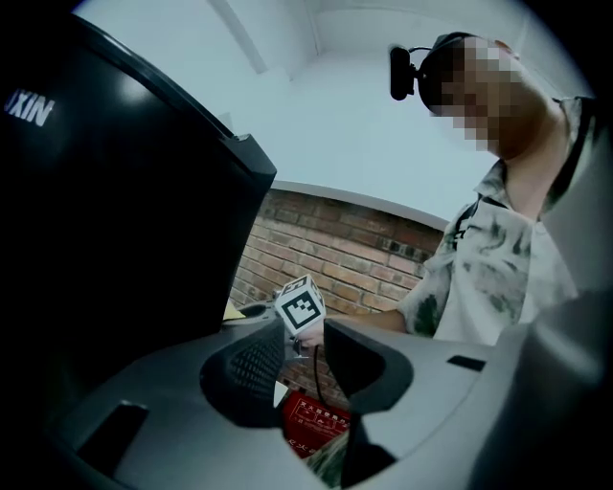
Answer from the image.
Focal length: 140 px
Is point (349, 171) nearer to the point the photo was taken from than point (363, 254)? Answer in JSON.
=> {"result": true}
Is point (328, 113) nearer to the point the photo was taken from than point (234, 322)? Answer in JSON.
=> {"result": false}
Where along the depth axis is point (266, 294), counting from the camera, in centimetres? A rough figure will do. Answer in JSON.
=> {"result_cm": 65}
